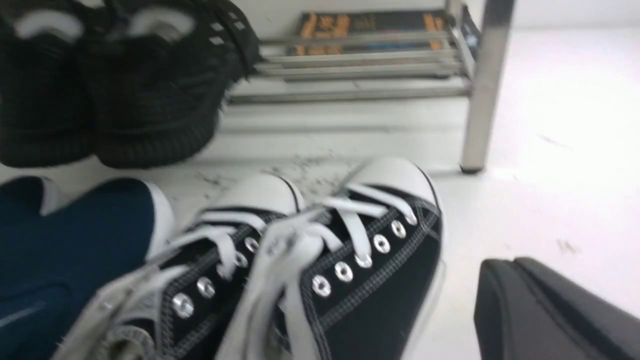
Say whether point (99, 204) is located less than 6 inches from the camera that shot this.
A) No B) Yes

A)

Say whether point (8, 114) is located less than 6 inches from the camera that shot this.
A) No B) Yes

A)

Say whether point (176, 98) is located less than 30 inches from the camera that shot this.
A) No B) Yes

B)

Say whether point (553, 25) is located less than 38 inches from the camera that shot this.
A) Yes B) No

A)

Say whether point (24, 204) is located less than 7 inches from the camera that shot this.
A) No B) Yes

A)

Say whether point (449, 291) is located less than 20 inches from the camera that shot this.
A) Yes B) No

A)

